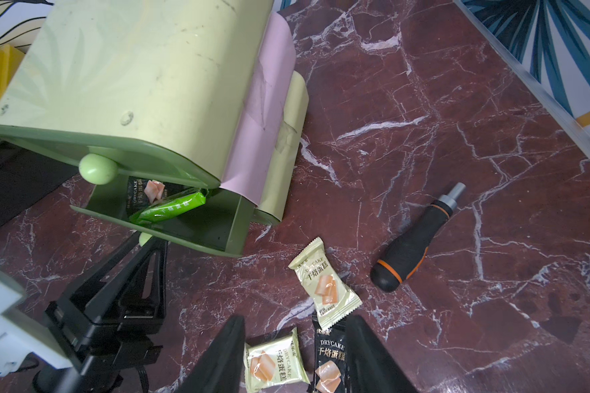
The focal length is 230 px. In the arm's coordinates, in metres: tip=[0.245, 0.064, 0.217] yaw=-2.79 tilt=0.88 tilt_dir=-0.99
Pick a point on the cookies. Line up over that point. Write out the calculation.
Cookies: pixel (325, 284)
Where the gripper would land: (337, 307)
Offset right in the image ≈ -0.013 m
Offset up in the image ≈ 0.024 m
Image right, in the arm's axes = (cos(yaw), sin(yaw)) = (cos(-2.79), sin(-2.79)) = (-0.939, -0.344)
Image up, in the arm's axes = (-sin(yaw), cos(yaw)) = (0.344, -0.939)
Move = offset right * image right + offset up * image up = -0.013 * (-0.939, -0.344) + 0.024 * (0.344, -0.939) = (0.020, -0.018) m
Goal = tip + move = (0.245, 0.064) + (0.020, -0.018) = (0.265, 0.046) m
Distance to move = sqrt(0.020^2 + (-0.018)^2) = 0.027 m
Lined up already (within 0.02 m)? 0.027 >= 0.02, so no
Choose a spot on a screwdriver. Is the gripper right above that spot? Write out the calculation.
Screwdriver: pixel (406, 251)
Where the gripper would land: (337, 307)
Offset right in the image ≈ 0.080 m
Offset up in the image ≈ 0.055 m
Image right, in the arm's axes = (cos(yaw), sin(yaw)) = (cos(-2.79), sin(-2.79)) = (-0.939, -0.344)
Image up, in the arm's axes = (-sin(yaw), cos(yaw)) = (0.344, -0.939)
Move = offset right * image right + offset up * image up = 0.080 * (-0.939, -0.344) + 0.055 * (0.344, -0.939) = (-0.056, -0.079) m
Goal = tip + move = (0.245, 0.064) + (-0.056, -0.079) = (0.189, -0.015) m
Distance to move = sqrt((-0.056)^2 + (-0.079)^2) = 0.097 m
Lined up (within 0.02 m)? 0.097 >= 0.02, so no
